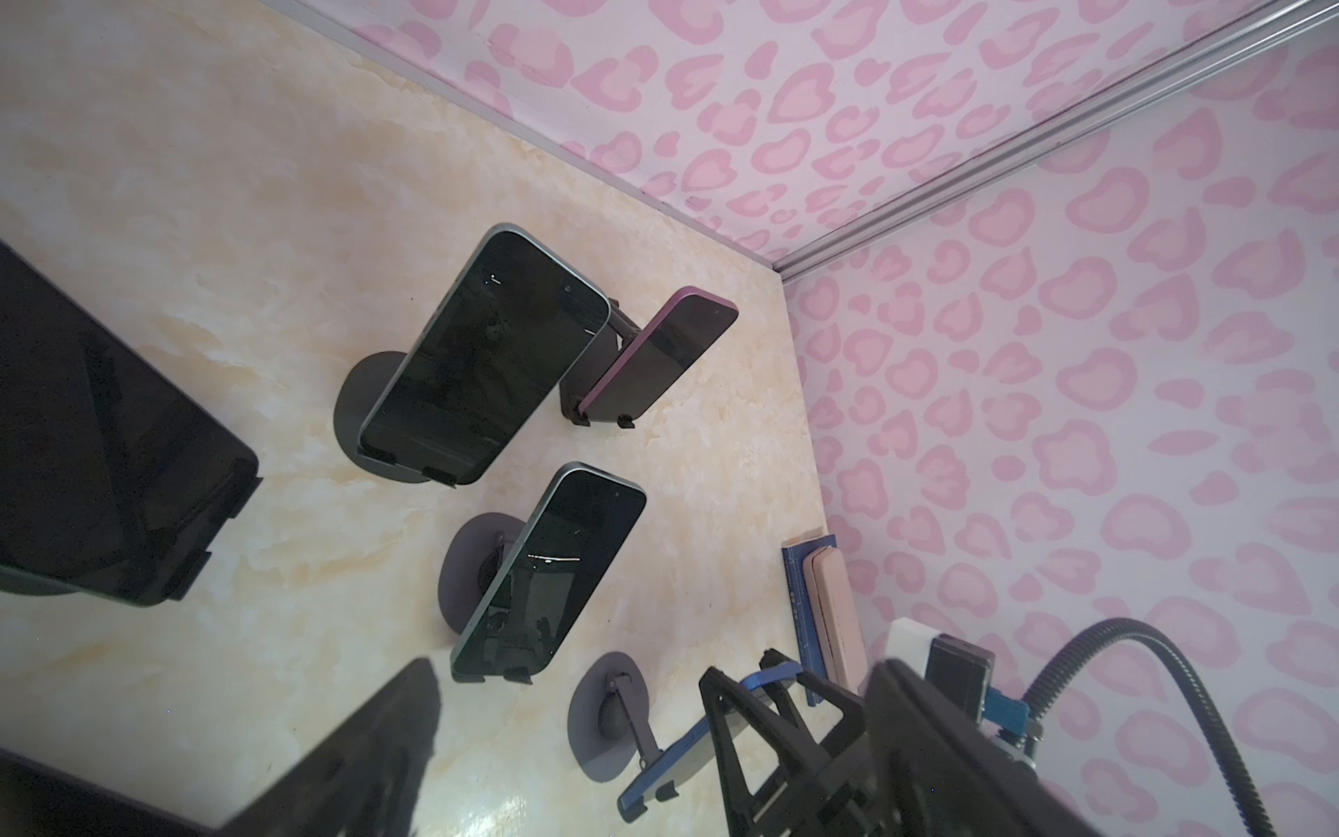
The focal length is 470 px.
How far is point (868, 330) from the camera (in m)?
0.763
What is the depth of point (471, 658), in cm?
28.7
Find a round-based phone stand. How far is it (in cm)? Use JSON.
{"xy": [374, 370], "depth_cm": 31.1}
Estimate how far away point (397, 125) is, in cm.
36.1
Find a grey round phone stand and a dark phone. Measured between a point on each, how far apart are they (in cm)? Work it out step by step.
Grey round phone stand: pixel (490, 533), depth: about 34.6 cm
Dark phone: pixel (694, 318), depth: about 35.2 cm
Difference in the image plane: about 21.3 cm
Depth difference = 35.2 - 34.6 = 0.6 cm
Total distance = sqrt(difference in the image plane^2 + depth difference^2) = sqrt(21.3^2 + 0.6^2) = 21.3 cm
